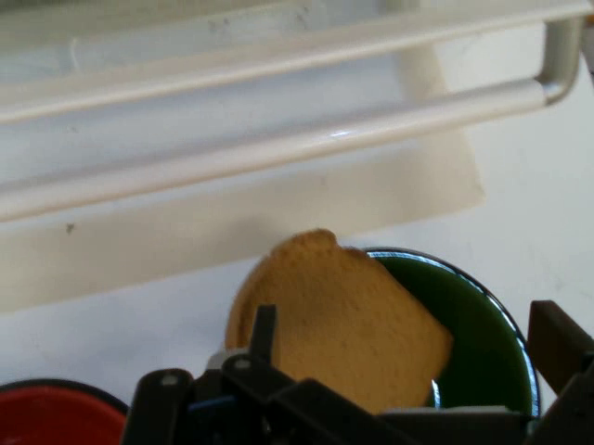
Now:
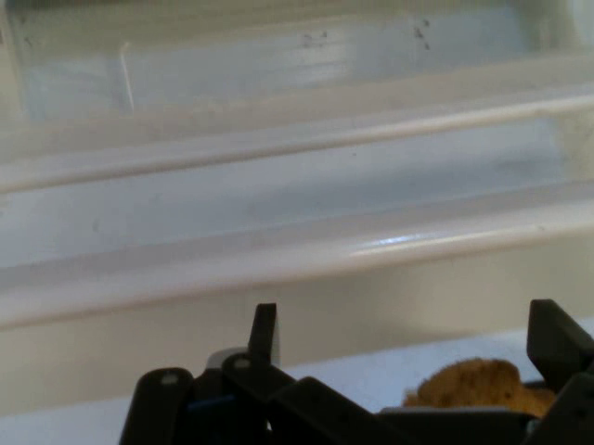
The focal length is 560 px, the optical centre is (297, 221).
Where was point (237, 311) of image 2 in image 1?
[162, 230]
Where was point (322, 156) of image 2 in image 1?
[226, 113]
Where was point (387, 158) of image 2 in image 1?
[276, 113]
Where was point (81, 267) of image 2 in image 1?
[35, 181]
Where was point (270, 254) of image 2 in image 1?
[163, 165]
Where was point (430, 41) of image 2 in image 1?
[310, 20]
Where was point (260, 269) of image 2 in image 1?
[156, 175]
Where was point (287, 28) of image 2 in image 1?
[196, 14]
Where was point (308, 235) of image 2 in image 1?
[189, 153]
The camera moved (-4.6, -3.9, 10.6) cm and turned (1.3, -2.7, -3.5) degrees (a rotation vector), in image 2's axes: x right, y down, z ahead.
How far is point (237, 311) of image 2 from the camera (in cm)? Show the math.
Same point in image 1: (162, 230)
Lens distortion: small
Without the rotation = (162, 230) rotated by (-1.3, 2.7, 3.5) degrees = (189, 235)
Shift in y = 235 - 311 = -76 px
Pixels from centre = 235 - 221 = 14 px
Depth = (focal length * move down - pixels from centre * move ahead) / shift = (560 * (-3.9) - 14 * 10.6) / (-76) = (-2184 - 148.4) / (-76) = -2332.4 / (-76) = 30.7 cm
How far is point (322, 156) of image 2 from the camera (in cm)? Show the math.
Same point in image 1: (226, 113)
Lens distortion: small
Without the rotation = (226, 113) rotated by (-1.3, 2.7, 3.5) degrees = (259, 123)
Shift in x = 259 - 322 = -63 px
Pixels from centre = 259 - 297 = -38 px
Depth = (focal length * move right - pixels from centre * move ahead) / shift = (560 * (-4.6) - (-38) * 10.6) / (-63) = (-2576 - (-402.8)) / (-63) = -2173.2 / (-63) = 34.5 cm
